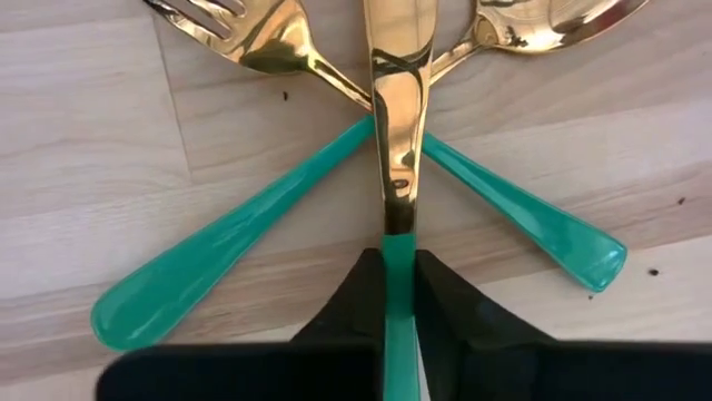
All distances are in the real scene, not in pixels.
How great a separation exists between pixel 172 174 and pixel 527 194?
0.292 ft

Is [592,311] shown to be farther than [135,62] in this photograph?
Yes

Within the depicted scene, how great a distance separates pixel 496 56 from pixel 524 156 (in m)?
0.03

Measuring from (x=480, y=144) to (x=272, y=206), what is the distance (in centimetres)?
5.5

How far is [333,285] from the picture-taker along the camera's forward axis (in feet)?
0.31

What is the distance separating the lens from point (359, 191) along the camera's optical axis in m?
0.09

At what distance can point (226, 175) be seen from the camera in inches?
3.42

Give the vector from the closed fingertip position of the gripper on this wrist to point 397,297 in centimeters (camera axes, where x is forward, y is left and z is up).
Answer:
(-1.7, 0.0, -0.6)

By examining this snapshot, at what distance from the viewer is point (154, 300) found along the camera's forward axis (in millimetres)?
86

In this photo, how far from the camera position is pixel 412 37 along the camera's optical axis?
8.0cm

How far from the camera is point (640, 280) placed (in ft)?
0.35

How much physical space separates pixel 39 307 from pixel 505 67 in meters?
0.13

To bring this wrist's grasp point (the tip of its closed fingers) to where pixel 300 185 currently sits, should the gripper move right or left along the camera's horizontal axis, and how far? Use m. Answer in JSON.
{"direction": "left", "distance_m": 0.024}

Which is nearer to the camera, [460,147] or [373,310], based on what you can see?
[373,310]

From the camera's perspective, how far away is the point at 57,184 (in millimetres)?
83

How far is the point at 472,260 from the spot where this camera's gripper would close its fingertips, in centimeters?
2.4

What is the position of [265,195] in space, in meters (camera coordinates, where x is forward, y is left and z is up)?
(0.086, 0.022, 0.002)

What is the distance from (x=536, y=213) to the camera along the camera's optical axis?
0.310 feet

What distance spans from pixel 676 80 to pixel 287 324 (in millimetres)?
125

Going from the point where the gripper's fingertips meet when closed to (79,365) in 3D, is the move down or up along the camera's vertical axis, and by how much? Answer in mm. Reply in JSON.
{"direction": "down", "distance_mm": 22}

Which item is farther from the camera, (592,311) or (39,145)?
(592,311)

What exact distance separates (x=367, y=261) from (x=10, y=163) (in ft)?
0.28

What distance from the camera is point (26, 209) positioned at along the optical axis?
0.08 meters

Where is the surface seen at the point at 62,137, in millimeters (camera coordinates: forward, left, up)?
(81, 67, 15)

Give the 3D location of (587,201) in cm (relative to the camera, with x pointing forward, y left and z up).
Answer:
(10.0, -6.4, 0.1)
